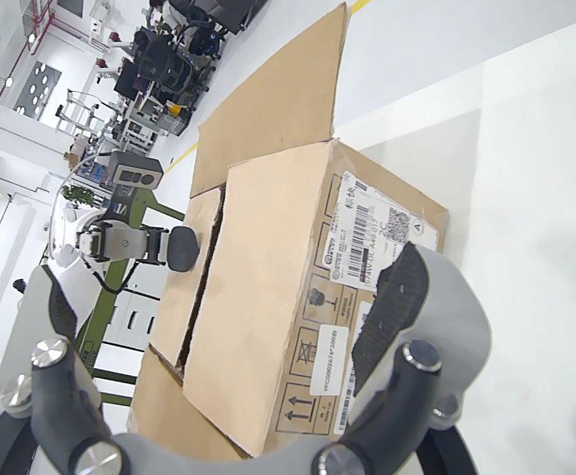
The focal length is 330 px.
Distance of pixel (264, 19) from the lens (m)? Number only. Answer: 3.227
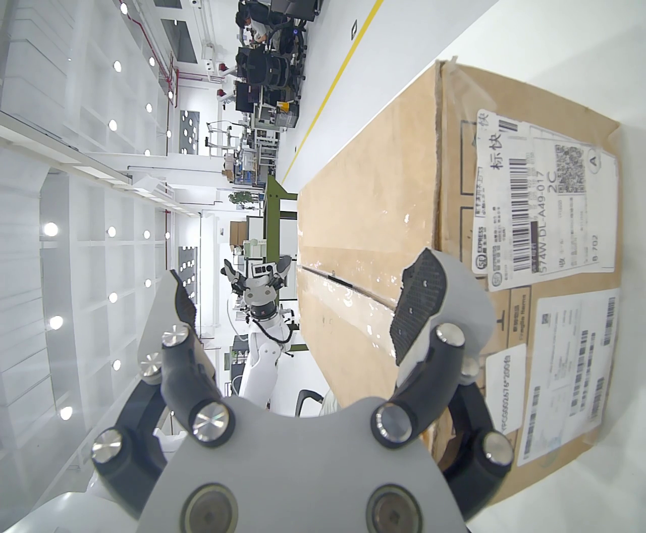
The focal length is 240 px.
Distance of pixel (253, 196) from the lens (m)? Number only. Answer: 5.388
